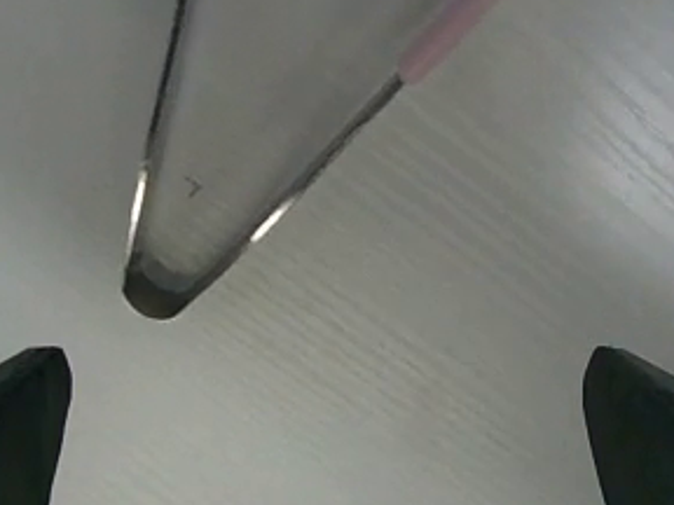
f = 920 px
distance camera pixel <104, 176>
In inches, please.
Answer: 8.6
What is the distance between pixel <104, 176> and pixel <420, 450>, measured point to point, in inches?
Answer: 4.2
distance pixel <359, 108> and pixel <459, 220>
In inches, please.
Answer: 1.4
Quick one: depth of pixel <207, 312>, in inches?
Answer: 9.1
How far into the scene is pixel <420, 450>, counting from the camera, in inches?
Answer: 9.4
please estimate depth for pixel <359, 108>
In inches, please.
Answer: 8.2
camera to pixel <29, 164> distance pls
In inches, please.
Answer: 8.7
